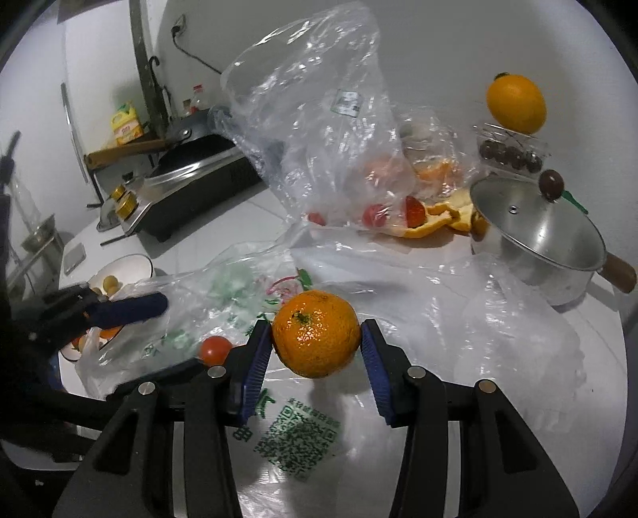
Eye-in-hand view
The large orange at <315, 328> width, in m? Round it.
0.04 metres
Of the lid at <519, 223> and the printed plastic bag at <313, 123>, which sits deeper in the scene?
the printed plastic bag
